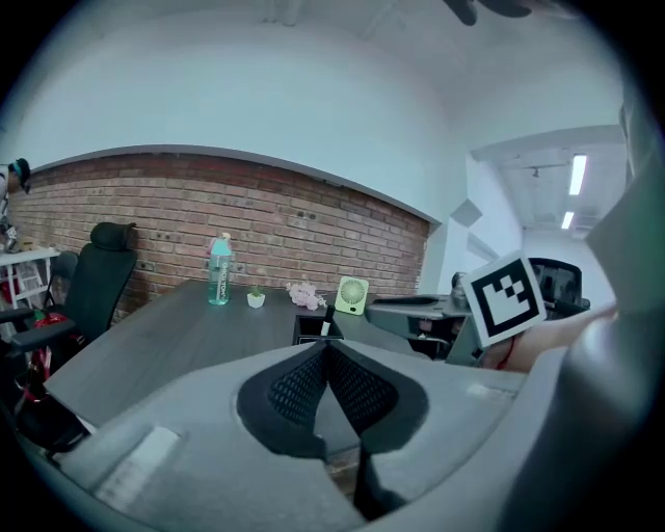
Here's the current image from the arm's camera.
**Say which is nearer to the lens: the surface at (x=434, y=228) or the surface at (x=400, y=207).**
The surface at (x=400, y=207).

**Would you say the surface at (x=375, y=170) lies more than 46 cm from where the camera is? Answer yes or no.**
Yes.

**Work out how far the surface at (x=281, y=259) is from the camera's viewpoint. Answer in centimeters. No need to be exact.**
Approximately 89 cm.

